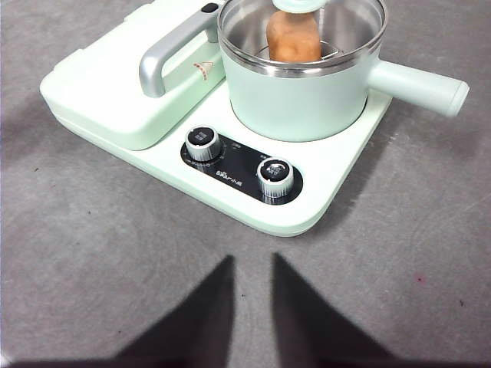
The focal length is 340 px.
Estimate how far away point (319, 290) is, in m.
0.319
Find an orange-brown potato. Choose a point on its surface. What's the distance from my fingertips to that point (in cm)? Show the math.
Where the fingertips would meet: pixel (254, 265), depth ≈ 12.3 cm
Orange-brown potato: pixel (292, 34), depth ≈ 32.4 cm
Ahead = object depth - fingertip depth = 32.4 - 12.3 = 20.1 cm
Right of the fingertips ≈ 3.7 cm
Down from the fingertips ≈ -16.9 cm
Distance = sqrt(ahead^2 + right^2 + down^2) = sqrt(20.1^2 + 3.7^2 + (-16.9)^2) = 26.5 cm
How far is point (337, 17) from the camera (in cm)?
36.8
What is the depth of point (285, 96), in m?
0.309
